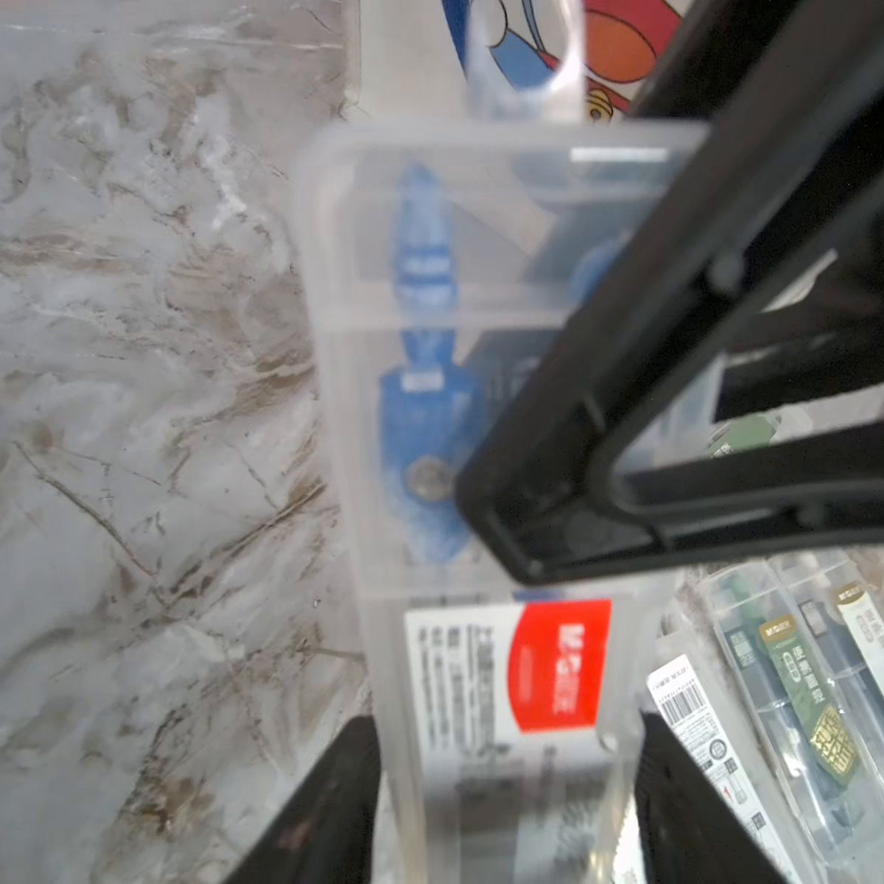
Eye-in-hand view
What's the approach-axis offset to the white barcode label at x=674, y=686 from the fingertips, in cm? Format: JSON -> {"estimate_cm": 10.6}
To get my fingers lined up with the white barcode label at x=674, y=686, which way and how far do I move sideways, in cm? Format: JSON Use signs: + is right. -> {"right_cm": 7.9}
